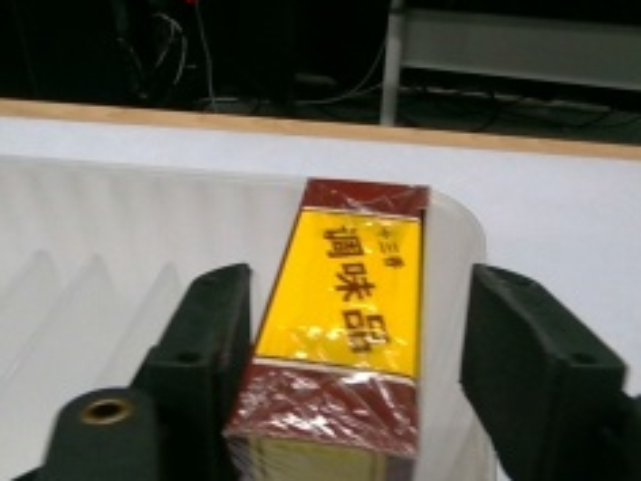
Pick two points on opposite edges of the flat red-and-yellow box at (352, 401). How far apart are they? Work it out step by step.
Real size ≈ 2.0 cm
Opposite edges: (240, 393), (416, 406)
Size in pixels = √((416 − 240)² + (406 − 393)²) = 176 px
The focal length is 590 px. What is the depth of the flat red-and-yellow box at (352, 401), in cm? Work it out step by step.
Distance = focal length × real size / size in pixels = 590 × 2.0 / 176 = 6.7 cm
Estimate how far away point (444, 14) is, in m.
1.575
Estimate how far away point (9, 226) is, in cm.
20.4
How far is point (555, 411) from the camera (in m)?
0.074
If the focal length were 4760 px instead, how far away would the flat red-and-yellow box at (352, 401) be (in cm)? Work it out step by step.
Distance = focal length × real size / size in pixels = 4760 × 2.0 / 176 = 54.1 cm
